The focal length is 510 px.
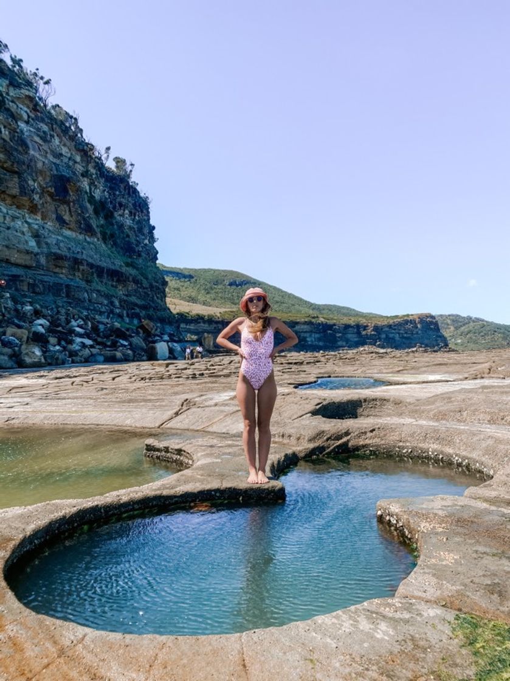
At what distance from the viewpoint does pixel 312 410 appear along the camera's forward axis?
7.89 m

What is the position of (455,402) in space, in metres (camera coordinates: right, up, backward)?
(3.01, -0.93, -7.57)

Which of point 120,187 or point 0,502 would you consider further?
point 120,187

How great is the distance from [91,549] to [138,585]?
74 cm

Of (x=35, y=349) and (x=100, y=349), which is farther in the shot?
(x=100, y=349)

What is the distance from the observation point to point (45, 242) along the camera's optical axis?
3703 centimetres

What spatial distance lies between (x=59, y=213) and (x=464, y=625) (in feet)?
140

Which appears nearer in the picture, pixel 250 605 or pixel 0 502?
pixel 250 605

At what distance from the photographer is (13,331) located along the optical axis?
2583cm

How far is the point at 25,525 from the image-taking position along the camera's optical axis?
328cm

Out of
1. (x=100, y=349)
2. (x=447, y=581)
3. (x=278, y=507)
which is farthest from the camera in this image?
(x=100, y=349)

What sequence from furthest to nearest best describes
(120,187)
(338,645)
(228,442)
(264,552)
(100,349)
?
(120,187)
(100,349)
(228,442)
(264,552)
(338,645)

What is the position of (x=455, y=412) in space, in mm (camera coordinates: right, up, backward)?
(2821, -1013, -7102)

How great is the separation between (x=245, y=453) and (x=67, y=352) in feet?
82.2

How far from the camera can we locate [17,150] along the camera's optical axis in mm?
35312

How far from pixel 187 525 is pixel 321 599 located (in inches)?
56.8

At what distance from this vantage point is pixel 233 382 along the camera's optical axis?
1481cm

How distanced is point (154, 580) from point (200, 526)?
0.91 m

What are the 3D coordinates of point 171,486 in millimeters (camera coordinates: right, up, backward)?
(-710, -1232, -4273)

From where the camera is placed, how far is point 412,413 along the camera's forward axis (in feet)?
24.8

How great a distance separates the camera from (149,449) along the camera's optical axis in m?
6.71

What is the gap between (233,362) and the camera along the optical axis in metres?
23.3

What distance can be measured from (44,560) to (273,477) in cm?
240
